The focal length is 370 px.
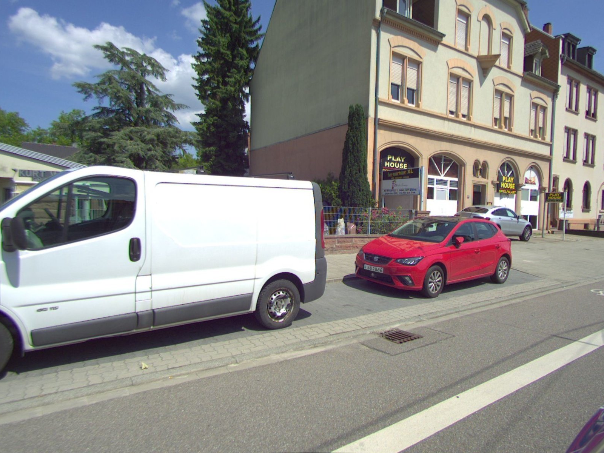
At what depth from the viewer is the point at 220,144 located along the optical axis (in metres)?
25.5

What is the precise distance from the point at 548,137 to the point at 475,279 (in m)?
20.4

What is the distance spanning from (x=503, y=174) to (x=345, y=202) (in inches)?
456

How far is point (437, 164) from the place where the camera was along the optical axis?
18.5 metres

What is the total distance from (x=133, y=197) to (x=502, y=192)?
886 inches

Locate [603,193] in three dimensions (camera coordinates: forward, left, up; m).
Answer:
(28.78, -23.68, 2.53)

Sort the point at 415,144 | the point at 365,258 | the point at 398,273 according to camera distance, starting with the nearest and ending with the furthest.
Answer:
the point at 398,273
the point at 365,258
the point at 415,144

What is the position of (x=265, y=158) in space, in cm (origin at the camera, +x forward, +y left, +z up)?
(2392, 230, 419)

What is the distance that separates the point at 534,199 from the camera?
23.4 metres

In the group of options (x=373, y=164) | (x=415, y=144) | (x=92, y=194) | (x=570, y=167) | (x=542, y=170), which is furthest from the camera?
(x=570, y=167)

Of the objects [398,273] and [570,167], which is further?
[570,167]

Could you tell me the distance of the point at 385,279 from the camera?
7.09 m

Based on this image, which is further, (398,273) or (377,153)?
(377,153)

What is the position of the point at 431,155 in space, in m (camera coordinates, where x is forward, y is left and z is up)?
(17.83, -6.23, 3.29)

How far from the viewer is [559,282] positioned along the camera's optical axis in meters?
8.51

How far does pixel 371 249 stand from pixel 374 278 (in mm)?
576

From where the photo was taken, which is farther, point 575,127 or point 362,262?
point 575,127

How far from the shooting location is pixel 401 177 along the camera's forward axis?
48.1 feet

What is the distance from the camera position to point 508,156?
21.3 meters

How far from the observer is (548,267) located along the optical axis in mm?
10354

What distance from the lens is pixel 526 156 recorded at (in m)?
22.3

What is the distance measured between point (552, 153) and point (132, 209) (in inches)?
1062

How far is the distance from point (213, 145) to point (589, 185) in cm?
2796
